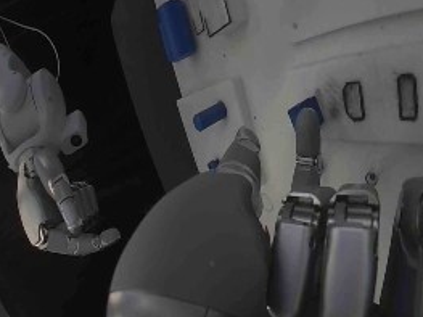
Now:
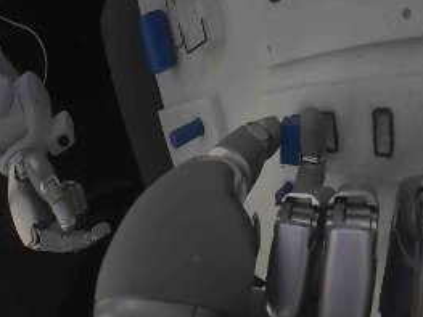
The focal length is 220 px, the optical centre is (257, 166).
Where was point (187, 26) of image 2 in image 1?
[208, 11]
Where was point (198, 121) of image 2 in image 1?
[220, 104]
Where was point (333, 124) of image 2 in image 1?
[359, 93]
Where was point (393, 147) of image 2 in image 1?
[417, 110]
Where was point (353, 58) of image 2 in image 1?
[376, 30]
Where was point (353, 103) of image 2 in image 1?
[378, 71]
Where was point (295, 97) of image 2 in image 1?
[321, 70]
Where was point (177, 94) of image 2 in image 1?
[197, 80]
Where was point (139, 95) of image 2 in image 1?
[154, 88]
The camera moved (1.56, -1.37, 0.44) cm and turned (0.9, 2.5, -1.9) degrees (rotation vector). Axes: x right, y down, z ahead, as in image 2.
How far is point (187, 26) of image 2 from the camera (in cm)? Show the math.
Match in image 1: (208, 11)
Lens distortion: too large to triangulate
Depth by eye ≈ 19.1 cm
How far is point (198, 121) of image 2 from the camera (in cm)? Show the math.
Match in image 1: (220, 104)
Lens distortion: too large to triangulate
Depth by eye ≈ 23.5 cm
